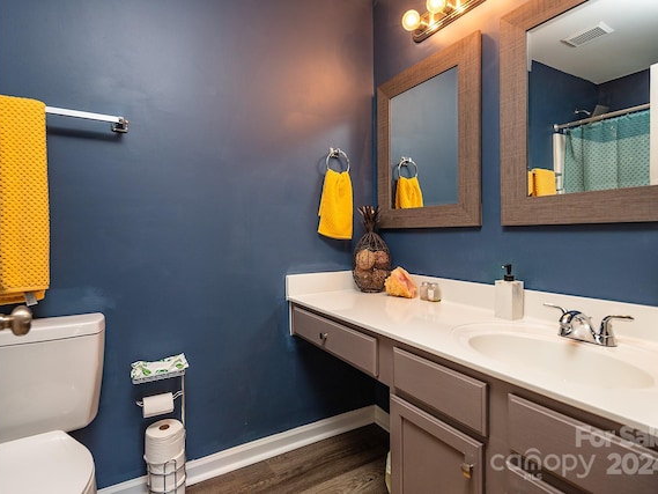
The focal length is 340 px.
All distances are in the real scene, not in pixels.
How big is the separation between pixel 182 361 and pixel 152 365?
0.39ft

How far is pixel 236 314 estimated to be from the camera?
65.7 inches

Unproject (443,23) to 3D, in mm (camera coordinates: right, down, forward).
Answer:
(527, -1031, 1592)

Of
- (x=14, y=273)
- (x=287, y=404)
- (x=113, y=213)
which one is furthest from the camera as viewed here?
(x=287, y=404)

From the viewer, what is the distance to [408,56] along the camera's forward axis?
1.82m

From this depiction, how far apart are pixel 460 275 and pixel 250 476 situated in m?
1.35

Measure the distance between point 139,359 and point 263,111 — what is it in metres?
1.28

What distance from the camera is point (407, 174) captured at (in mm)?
1846

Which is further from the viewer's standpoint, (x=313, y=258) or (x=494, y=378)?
(x=313, y=258)

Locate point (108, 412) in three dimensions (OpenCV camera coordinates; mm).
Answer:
(-911, 681, 1402)

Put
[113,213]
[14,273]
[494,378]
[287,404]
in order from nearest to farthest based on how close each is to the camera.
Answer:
[494,378]
[14,273]
[113,213]
[287,404]

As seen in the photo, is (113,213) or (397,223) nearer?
(113,213)

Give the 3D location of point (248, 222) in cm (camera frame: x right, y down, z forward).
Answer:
(-40, -12, 168)

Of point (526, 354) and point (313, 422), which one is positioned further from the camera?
point (313, 422)

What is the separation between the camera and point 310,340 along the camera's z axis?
1.62 metres

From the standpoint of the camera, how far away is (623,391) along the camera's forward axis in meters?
0.70

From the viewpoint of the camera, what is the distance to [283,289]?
5.89 ft

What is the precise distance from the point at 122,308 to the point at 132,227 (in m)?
0.34

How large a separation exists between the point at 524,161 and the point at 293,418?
1.63 meters

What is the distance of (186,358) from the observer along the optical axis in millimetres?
1550

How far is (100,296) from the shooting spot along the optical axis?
54.1 inches

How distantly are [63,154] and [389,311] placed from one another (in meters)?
1.42

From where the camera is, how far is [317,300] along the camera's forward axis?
1698mm
